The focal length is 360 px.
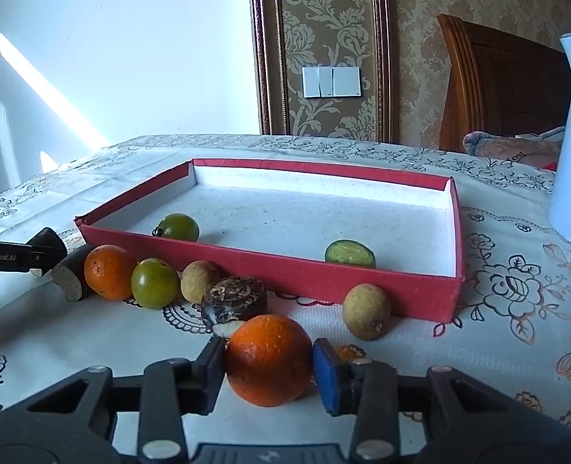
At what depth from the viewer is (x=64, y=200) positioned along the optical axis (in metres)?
0.468

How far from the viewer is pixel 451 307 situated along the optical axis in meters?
0.199

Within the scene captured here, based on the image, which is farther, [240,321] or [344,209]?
[344,209]

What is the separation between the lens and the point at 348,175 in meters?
0.382

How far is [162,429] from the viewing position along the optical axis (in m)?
0.059

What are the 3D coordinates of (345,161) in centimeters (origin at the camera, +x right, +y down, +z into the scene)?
(8.7, -10.4, 52.0)

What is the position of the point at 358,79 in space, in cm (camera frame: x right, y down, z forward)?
(21.5, -44.5, 98.5)

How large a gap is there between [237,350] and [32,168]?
1.113 m

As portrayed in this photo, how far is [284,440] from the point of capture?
0.142 metres

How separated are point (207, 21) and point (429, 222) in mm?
856

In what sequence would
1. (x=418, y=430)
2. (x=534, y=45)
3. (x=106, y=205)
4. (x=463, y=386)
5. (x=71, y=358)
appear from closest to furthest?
(x=463, y=386)
(x=418, y=430)
(x=71, y=358)
(x=106, y=205)
(x=534, y=45)

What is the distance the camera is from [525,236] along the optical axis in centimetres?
29.5

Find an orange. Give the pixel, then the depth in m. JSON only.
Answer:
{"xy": [268, 366], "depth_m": 0.126}

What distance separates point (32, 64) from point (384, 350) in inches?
44.92

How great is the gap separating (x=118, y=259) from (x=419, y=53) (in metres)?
1.166

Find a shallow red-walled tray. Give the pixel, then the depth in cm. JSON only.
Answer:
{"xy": [279, 267], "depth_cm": 22.8}

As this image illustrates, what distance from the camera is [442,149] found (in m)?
1.165

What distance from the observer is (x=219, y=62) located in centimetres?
91.9

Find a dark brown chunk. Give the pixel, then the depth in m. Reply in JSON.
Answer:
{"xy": [235, 299], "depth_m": 0.206}

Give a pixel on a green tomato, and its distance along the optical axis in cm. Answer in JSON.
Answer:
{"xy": [178, 227], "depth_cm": 28.8}

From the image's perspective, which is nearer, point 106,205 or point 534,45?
point 106,205
